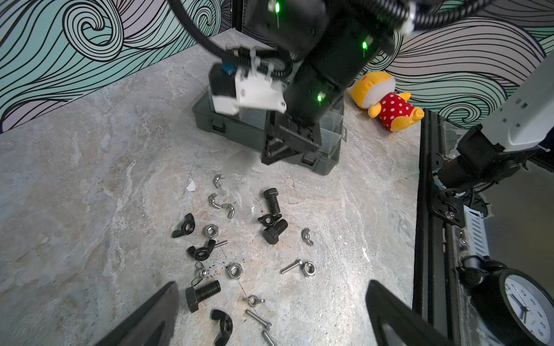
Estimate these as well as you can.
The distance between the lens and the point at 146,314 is 71 millimeters.
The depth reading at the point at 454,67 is 552 millimeters.
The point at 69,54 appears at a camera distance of 380 millimeters.
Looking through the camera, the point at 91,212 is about 285 millimeters away.
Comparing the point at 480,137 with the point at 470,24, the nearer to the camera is the point at 480,137.
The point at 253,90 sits 226 millimeters from the camera.
